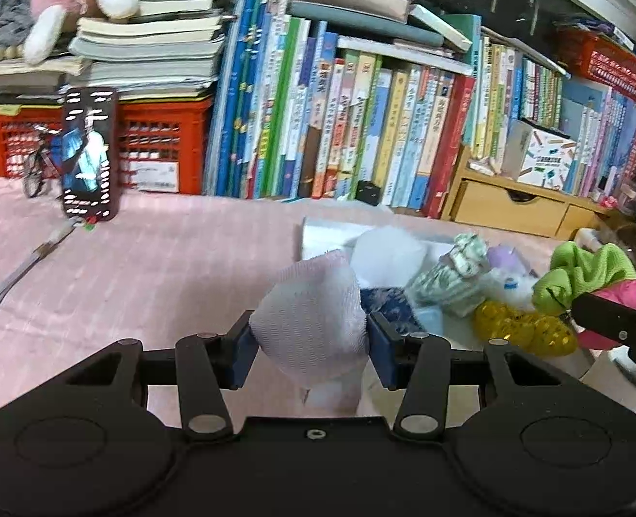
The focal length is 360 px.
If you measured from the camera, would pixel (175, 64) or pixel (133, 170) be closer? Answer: Pixel (175, 64)
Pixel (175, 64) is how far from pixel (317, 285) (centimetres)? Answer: 37.2 cm
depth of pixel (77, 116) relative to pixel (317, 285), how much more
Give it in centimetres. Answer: 21.4 cm
